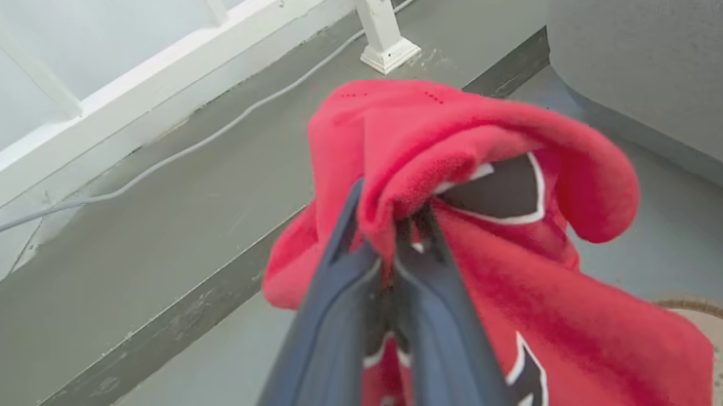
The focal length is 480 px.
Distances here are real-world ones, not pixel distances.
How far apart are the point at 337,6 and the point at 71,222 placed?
22.54 inches

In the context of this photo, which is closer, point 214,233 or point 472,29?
point 214,233

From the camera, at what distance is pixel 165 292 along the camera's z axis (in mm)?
583

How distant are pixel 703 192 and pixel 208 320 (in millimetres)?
610

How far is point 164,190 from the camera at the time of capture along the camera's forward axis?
702 mm

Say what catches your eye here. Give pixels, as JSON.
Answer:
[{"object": "pale cable", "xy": [185, 152]}]

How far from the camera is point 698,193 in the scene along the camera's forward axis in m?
0.534

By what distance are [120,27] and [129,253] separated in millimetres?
357

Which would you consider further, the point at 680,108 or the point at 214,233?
the point at 214,233

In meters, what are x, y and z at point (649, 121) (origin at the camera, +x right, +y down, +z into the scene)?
(0.296, -0.084, 0.475)

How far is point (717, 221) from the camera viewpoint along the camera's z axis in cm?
50.9

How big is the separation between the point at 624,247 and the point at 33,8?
0.834 meters

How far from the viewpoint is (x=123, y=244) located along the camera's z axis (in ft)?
2.155

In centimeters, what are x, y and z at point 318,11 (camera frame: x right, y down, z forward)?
(-7.8, -35.1, 84.0)

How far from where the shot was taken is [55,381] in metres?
0.550

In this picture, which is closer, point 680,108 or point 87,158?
point 680,108

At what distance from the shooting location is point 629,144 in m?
0.592

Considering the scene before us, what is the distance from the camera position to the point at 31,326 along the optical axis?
61.5 cm
